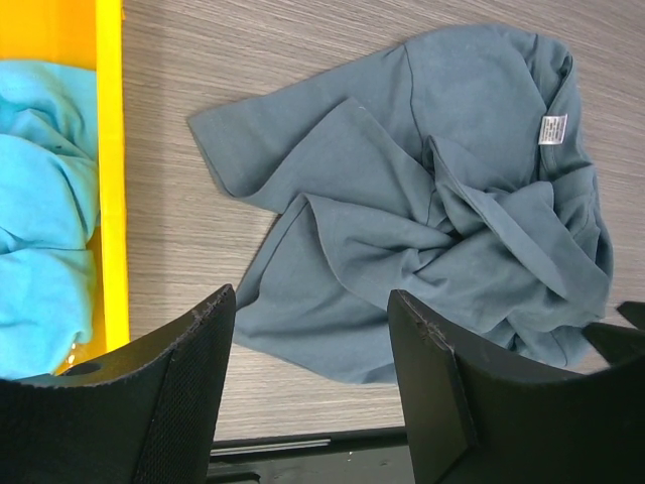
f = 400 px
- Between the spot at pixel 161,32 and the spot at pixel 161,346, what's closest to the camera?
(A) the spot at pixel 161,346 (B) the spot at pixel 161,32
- (A)
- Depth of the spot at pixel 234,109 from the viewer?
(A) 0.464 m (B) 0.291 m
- (B)
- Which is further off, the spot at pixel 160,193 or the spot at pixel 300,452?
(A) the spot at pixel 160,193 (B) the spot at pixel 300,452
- (B)
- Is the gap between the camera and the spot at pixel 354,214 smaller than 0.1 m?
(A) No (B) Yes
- (A)
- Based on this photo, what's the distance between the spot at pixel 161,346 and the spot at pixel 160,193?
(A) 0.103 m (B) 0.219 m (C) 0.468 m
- (B)
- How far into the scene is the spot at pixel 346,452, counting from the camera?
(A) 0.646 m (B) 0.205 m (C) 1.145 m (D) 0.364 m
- (D)
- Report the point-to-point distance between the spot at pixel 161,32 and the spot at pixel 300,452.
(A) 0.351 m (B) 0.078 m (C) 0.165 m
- (A)
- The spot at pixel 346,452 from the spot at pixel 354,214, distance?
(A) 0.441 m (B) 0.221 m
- (B)
